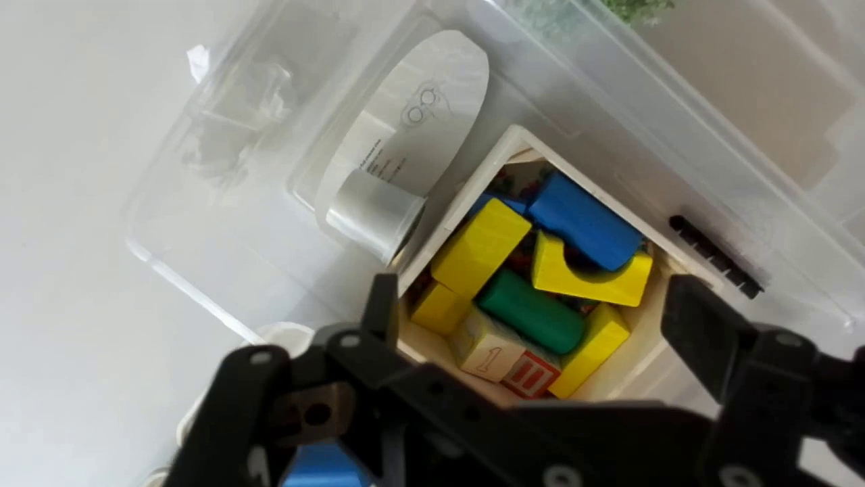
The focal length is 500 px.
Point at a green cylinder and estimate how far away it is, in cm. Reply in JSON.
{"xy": [530, 310], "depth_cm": 29.5}
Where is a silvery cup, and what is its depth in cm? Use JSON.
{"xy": [376, 210], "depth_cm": 27.7}
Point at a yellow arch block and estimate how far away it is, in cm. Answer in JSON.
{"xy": [558, 267], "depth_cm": 28.4}
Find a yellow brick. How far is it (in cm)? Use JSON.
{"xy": [480, 247], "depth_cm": 28.8}
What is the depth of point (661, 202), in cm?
31.3
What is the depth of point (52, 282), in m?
0.352
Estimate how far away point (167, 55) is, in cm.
31.0
